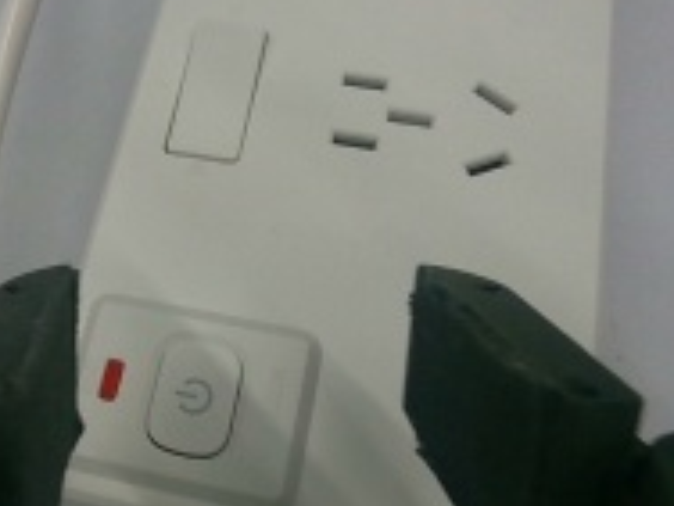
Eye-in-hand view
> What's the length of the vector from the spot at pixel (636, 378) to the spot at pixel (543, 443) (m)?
0.090 meters.
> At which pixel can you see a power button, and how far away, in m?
(191, 396), 0.120 meters
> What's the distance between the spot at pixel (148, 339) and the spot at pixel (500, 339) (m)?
0.062 meters.
